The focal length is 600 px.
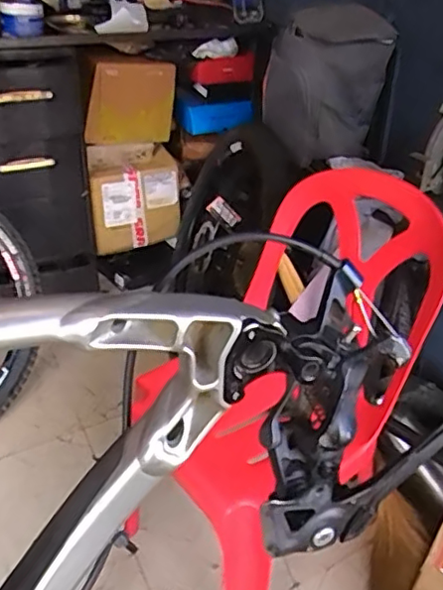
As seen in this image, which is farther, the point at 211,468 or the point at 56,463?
the point at 56,463

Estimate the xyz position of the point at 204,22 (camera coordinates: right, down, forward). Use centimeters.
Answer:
(-4.8, -75.2, 158.7)

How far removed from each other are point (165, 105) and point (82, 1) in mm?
379

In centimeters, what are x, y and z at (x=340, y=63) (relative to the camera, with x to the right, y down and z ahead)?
(26.5, -51.9, 127.8)

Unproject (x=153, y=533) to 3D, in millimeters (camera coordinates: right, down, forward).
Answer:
(-142, 510, 1366)

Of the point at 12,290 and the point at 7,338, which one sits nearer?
the point at 7,338

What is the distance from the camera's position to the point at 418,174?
3.340ft

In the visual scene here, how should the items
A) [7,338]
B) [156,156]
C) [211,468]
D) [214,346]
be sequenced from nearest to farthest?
[7,338]
[214,346]
[211,468]
[156,156]

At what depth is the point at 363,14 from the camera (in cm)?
128.9

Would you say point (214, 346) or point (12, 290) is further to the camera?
point (12, 290)

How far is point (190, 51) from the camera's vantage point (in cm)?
169.3

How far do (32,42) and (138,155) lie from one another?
0.468 m

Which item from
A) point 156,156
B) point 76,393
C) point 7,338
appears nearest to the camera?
point 7,338

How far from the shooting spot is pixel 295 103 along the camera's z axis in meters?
1.332

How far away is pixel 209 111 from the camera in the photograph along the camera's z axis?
1824mm

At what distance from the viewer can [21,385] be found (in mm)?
1624

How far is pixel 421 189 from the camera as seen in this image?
3.354 ft

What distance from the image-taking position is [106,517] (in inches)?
10.79

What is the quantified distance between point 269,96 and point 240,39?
46.0cm

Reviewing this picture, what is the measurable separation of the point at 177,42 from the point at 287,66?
510 millimetres

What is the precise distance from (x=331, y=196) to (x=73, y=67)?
0.774 m

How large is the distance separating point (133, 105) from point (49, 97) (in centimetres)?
29.2

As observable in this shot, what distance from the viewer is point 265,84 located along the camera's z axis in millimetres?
1385
